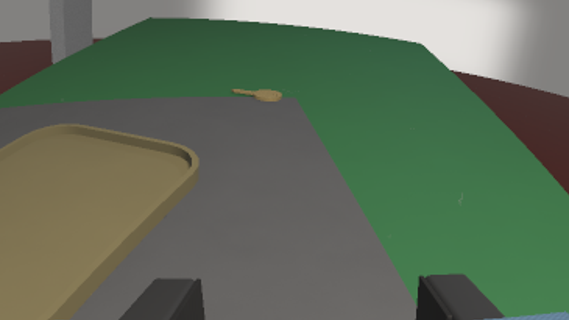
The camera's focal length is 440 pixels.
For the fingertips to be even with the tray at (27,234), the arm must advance 0.084 metres.
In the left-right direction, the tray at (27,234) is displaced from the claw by 0.155 metres to the left.
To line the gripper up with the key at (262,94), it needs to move 0.046 metres to the left.
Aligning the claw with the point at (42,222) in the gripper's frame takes 0.152 metres to the left and 0.006 metres up.
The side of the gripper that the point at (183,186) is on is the left.
